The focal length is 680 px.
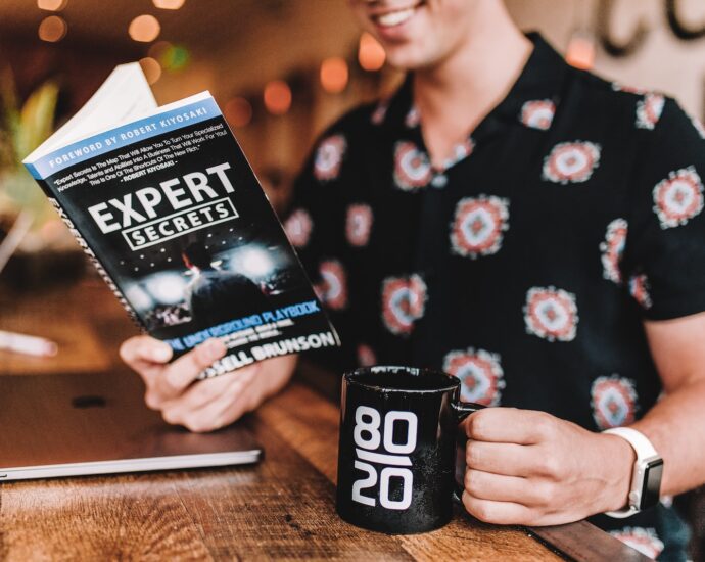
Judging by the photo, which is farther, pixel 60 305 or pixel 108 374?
pixel 60 305

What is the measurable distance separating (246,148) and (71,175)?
23.6 feet

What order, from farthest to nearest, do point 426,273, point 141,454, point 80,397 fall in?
point 426,273, point 80,397, point 141,454

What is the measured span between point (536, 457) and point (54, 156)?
1.66 ft

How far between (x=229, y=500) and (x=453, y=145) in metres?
0.73

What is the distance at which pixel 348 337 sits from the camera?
130 cm

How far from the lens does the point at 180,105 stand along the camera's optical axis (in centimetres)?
60

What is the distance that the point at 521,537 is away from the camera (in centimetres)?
58

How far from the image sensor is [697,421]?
750 millimetres

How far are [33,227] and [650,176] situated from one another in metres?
1.31

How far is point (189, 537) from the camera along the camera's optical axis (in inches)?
21.4

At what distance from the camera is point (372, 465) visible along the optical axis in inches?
21.5

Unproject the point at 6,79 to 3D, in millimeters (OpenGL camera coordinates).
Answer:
(-1104, 644, -2184)

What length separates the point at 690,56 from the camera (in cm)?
204

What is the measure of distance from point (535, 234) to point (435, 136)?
0.90 ft

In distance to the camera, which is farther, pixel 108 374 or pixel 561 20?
pixel 561 20

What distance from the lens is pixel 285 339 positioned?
0.74 metres

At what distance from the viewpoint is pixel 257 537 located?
55 centimetres

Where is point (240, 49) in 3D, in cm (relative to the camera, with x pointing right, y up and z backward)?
(-117, 241, -713)

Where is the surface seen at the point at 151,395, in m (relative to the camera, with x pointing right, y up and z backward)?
(-0.24, -0.14, -0.83)

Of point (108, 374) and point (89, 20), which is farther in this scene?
point (89, 20)

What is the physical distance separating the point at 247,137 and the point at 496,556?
735cm

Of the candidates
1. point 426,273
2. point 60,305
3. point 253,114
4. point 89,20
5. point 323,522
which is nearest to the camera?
point 323,522
